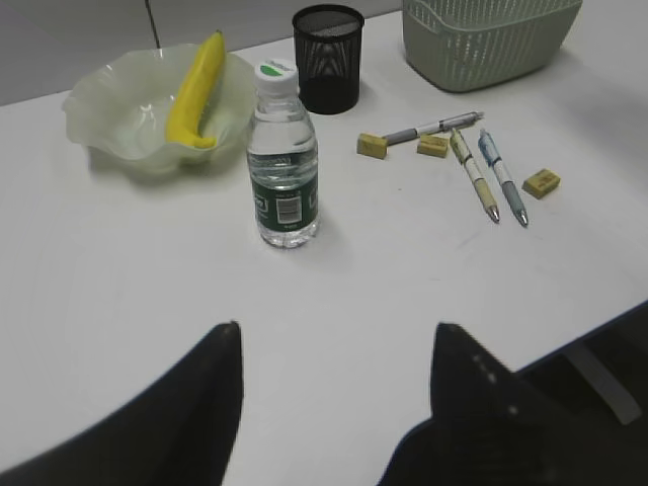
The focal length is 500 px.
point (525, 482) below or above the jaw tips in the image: below
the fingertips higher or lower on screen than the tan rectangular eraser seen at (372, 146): lower
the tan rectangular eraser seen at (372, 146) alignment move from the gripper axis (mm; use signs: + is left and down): -46, 38
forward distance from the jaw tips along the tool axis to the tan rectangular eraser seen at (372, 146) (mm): 432
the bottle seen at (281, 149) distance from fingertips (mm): 278
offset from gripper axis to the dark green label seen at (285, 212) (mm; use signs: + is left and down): 38, 65
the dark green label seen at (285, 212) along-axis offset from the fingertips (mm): 296
